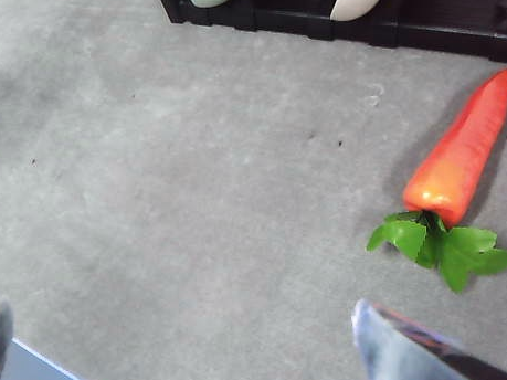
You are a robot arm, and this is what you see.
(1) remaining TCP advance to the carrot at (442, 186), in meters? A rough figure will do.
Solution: Around 0.18 meters forward.
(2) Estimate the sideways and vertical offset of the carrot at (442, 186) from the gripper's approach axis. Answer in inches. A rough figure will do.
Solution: It's 6 inches right and 1 inch down in the gripper's frame.
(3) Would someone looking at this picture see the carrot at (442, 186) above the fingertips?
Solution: Yes.
